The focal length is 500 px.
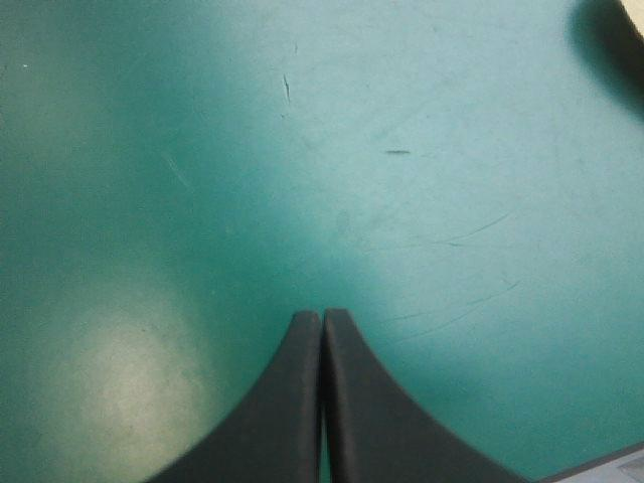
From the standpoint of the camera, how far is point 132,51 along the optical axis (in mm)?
198

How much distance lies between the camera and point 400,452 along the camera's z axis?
64 mm

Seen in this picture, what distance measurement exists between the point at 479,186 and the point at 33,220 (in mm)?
170

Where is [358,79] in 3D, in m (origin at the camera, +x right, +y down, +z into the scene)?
(0.016, -0.053, 0.194)

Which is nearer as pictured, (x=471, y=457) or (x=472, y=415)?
(x=471, y=457)

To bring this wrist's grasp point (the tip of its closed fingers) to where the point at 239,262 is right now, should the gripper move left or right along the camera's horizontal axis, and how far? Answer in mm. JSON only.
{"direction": "left", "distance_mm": 31}

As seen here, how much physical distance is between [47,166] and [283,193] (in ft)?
0.301

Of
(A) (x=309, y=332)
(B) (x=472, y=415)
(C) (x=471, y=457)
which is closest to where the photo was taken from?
(C) (x=471, y=457)

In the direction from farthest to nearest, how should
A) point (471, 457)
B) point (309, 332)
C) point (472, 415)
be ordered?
1. point (472, 415)
2. point (309, 332)
3. point (471, 457)

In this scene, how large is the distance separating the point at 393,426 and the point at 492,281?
12.5 centimetres

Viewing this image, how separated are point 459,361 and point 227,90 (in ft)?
0.442

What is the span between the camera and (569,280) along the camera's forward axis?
0.600 ft

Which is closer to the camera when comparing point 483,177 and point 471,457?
point 471,457

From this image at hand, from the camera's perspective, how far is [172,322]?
7.33 inches

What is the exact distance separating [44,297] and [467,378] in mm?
159

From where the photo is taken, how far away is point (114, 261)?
18.9 cm

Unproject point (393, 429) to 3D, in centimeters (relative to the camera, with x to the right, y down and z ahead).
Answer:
(1.1, 3.0, 7.0)

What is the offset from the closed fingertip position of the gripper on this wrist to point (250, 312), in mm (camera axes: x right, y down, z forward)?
(-27, 4, 66)

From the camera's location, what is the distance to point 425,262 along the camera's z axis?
185mm

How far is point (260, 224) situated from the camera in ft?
0.621

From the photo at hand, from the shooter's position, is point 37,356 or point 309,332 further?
point 37,356

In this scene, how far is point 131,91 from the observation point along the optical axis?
197 mm

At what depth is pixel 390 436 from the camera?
6.8 cm

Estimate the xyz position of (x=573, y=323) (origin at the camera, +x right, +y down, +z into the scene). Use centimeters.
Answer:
(9.2, 3.9, 18.1)

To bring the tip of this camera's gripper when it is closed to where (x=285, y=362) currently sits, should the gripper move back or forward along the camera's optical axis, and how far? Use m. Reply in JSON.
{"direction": "back", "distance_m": 0.029}

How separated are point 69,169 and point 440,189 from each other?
142 mm

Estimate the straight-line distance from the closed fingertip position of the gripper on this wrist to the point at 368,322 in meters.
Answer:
0.066
